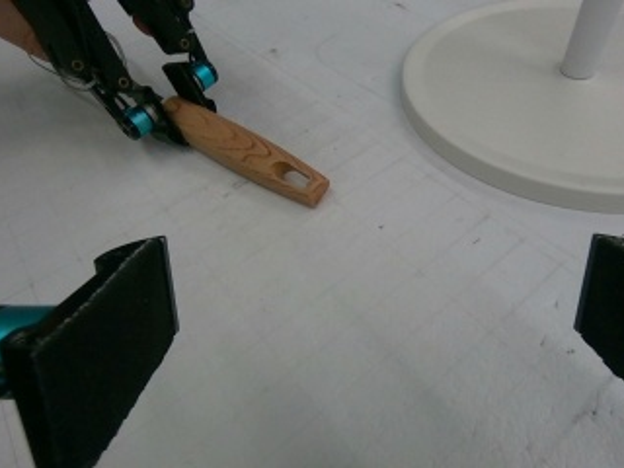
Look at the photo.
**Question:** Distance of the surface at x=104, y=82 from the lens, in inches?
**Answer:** 8.7in

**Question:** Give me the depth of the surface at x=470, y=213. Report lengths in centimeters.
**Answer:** 20.2cm

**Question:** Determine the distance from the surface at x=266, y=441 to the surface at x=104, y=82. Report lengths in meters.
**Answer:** 0.191m

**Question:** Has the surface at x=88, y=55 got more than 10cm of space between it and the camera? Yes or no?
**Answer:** Yes

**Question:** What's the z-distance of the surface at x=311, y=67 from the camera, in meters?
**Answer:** 0.306m

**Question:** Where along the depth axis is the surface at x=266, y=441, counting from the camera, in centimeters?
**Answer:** 15.0cm

